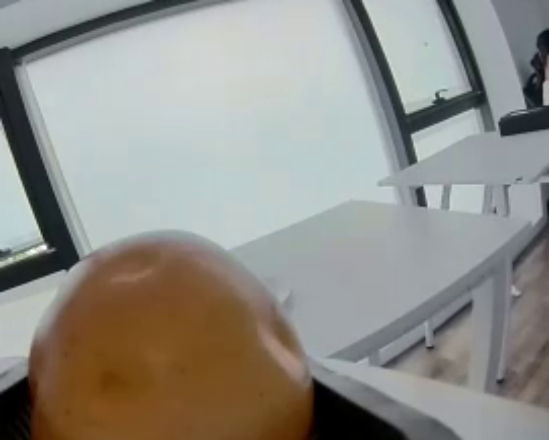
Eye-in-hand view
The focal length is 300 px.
How far does pixel x=426, y=234 lie from the point of view of this shot?

Estimated at 654 mm.

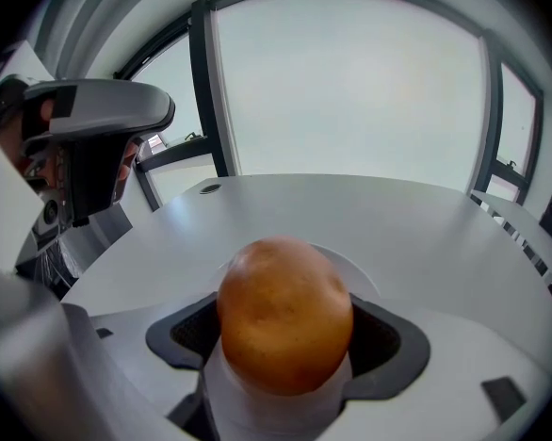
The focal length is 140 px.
How far does pixel x=337, y=137 lie from the point of view of this shot?

Estimated at 593 mm.

